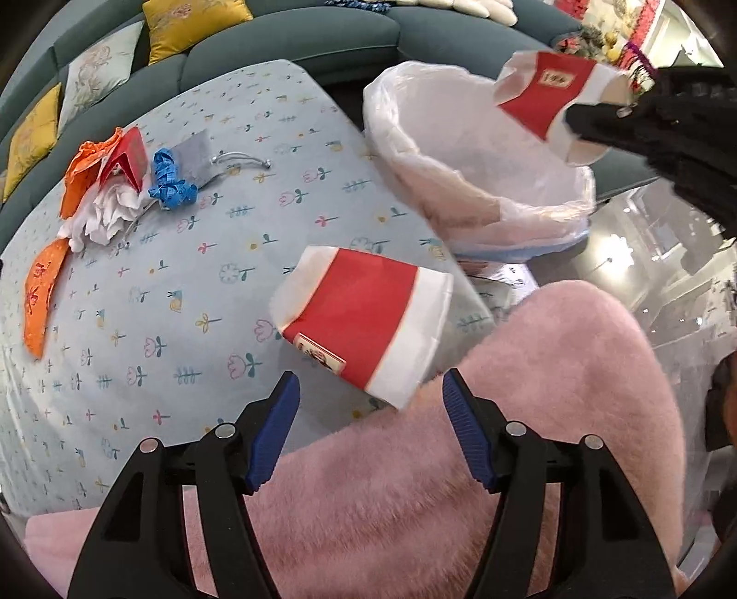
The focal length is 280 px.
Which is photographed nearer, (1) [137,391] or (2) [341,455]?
(2) [341,455]

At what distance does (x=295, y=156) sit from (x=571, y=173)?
0.293 metres

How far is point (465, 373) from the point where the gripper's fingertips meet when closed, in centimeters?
4.8

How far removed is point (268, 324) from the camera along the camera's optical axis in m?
0.174

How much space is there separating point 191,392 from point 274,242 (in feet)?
0.400

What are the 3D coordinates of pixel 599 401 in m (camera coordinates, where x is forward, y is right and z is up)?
(0.100, 0.115, -0.051)

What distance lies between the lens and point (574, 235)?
8.05 inches

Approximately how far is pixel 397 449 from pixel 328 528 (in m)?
0.049

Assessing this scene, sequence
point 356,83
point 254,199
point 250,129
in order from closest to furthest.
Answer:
point 254,199 → point 250,129 → point 356,83

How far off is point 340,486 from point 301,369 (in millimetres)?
77

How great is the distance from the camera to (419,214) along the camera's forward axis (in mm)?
206

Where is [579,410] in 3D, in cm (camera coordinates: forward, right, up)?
(10.1, 10.0, -5.3)

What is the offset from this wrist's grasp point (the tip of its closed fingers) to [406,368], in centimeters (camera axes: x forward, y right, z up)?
(-0.1, 1.8, 0.2)

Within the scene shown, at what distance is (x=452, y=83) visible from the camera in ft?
0.912

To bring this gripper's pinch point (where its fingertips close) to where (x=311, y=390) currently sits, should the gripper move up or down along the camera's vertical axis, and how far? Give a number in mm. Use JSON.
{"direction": "down", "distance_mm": 20}

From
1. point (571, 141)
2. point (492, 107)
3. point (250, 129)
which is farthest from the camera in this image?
point (492, 107)

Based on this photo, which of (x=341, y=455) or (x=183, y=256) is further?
(x=183, y=256)

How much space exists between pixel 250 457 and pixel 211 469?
1.3cm

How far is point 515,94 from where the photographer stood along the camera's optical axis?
5.37 inches

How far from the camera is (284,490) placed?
0.110 metres

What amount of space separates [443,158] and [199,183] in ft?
1.116

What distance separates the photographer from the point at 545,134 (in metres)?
0.119

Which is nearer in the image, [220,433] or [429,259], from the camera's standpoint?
[220,433]

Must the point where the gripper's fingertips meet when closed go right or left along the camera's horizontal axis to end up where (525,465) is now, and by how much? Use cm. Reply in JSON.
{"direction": "right", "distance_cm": 4.1}

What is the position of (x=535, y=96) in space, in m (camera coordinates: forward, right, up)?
(0.122, 0.105, 0.128)

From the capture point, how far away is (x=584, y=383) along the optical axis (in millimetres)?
107

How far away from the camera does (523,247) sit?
0.702ft
